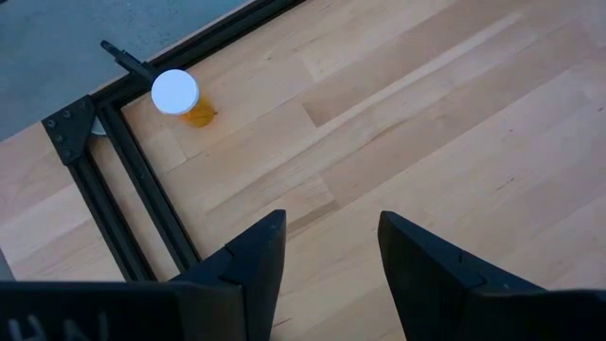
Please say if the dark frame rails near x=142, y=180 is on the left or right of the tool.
Should be left.
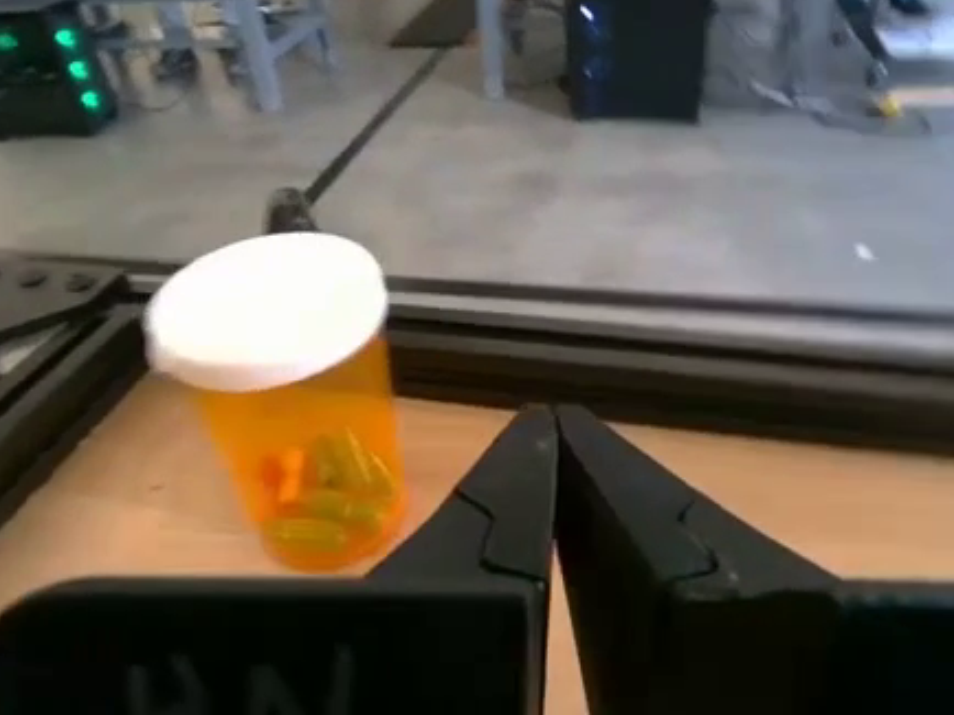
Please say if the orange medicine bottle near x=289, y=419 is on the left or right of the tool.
Should be left.
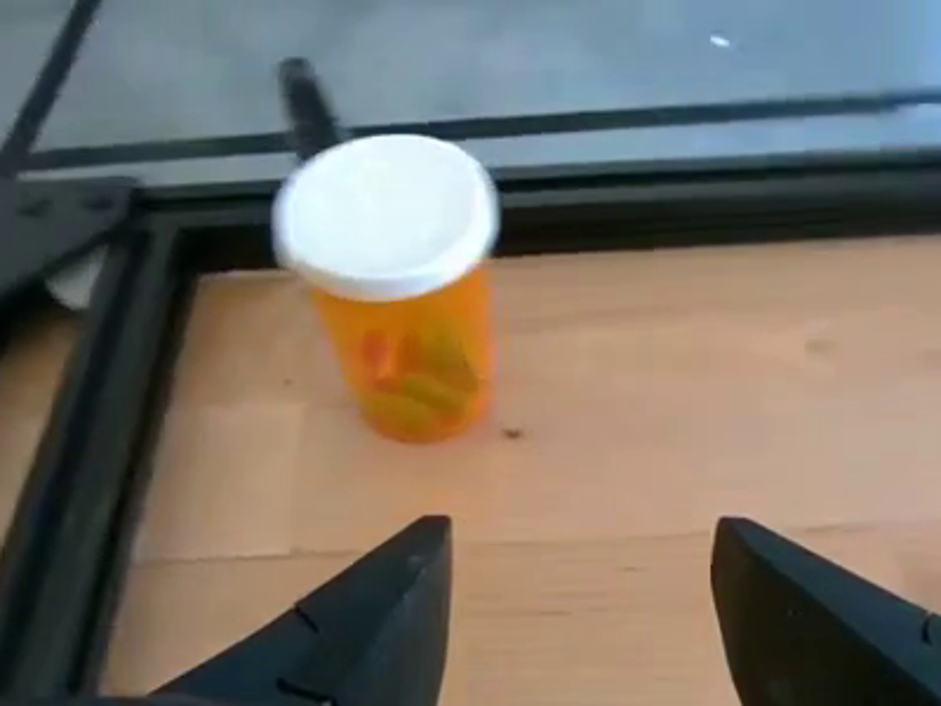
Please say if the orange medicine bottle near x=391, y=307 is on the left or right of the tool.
Should be left.
